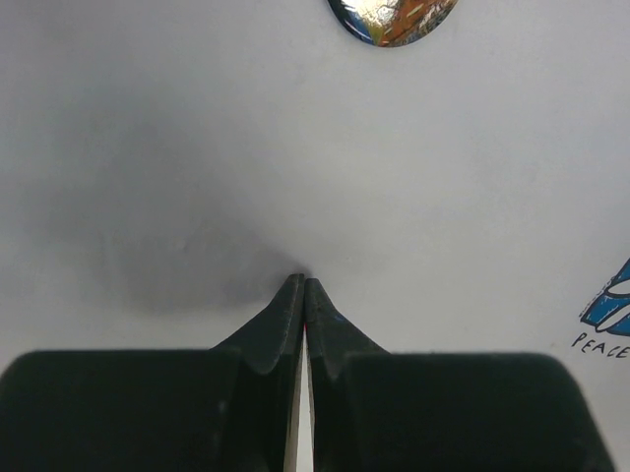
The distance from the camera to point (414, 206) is 14.6 cm.
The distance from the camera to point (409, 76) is 12.2 cm.
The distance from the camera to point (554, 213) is 16.2 cm.
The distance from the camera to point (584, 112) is 14.2 cm.
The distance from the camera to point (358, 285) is 15.7 cm.
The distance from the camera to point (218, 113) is 11.5 cm.
